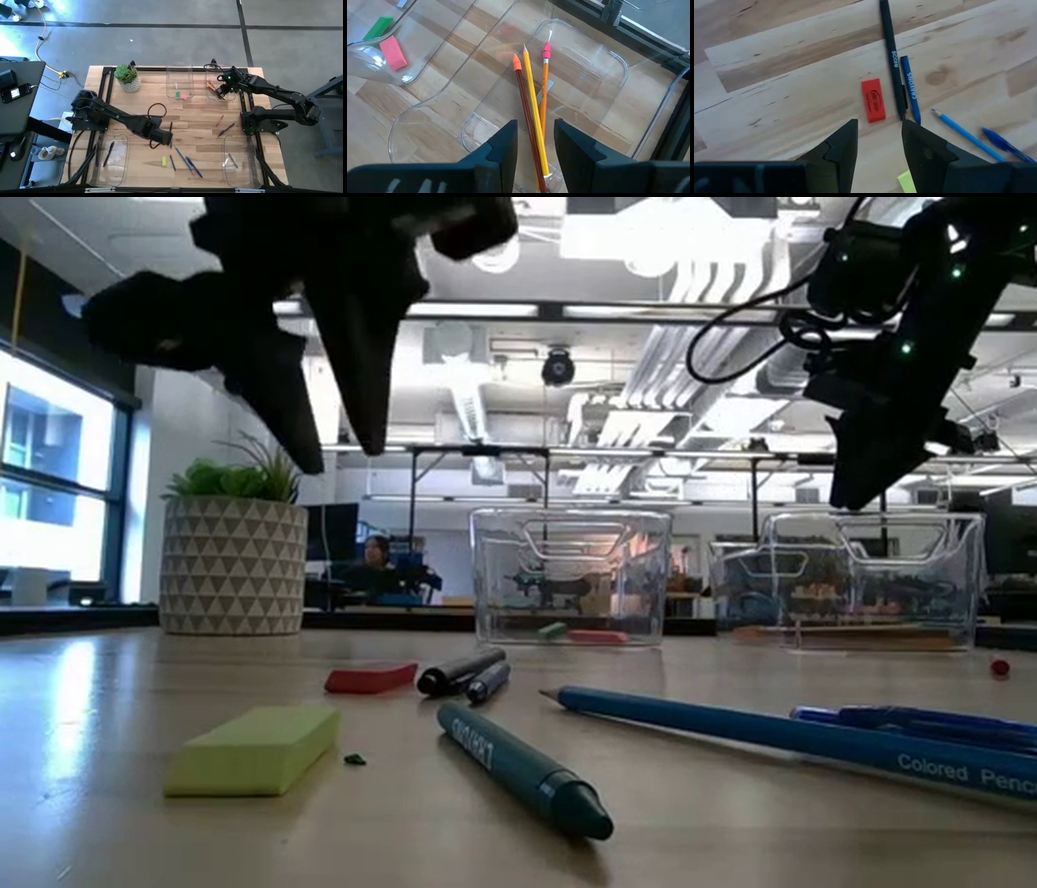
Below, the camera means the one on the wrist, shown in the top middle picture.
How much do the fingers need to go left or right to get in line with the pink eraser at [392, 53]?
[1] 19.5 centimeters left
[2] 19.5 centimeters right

1

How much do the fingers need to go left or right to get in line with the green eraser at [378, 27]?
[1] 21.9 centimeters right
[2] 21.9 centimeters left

2

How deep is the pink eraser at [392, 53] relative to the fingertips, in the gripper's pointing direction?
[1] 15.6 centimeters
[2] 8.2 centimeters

1

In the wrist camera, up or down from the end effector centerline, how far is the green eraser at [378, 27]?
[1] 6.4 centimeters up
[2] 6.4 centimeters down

1

